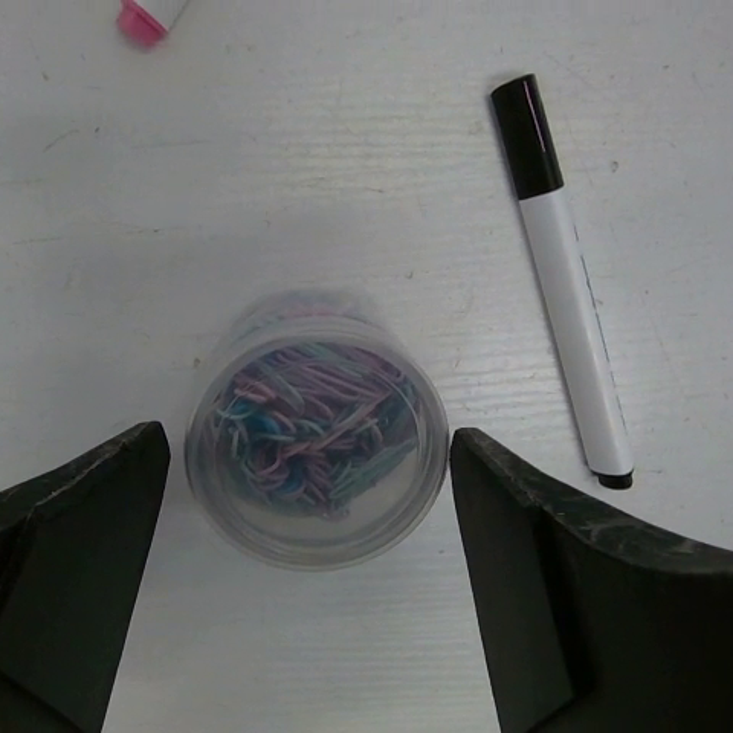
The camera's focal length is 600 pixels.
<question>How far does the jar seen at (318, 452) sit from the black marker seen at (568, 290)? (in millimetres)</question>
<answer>88</answer>
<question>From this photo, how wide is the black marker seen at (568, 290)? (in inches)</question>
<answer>0.5</answer>
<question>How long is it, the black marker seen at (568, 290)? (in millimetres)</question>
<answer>123</answer>
